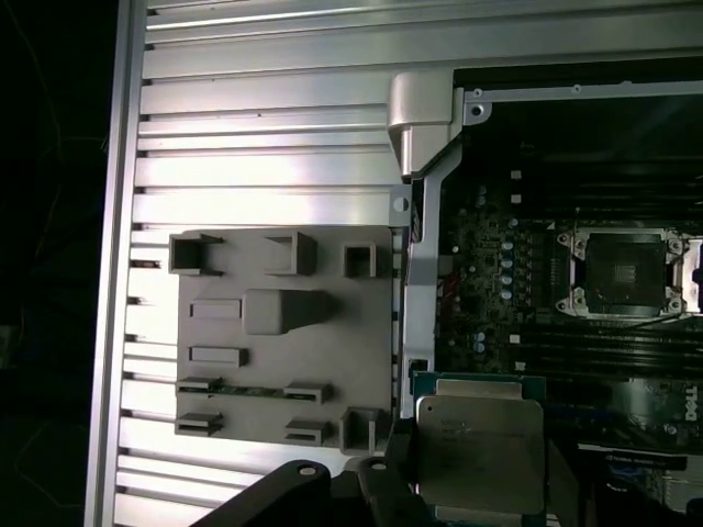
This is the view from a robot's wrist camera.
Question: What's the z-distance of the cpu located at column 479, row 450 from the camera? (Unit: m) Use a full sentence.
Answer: The range from the camera to the cpu located at column 479, row 450 is 0.137 m.

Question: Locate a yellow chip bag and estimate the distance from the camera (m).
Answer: I can't answer that: there isn't a yellow chip bag in the photo.

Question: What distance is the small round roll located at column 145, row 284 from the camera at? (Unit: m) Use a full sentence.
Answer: There isn't a small round roll in this view.

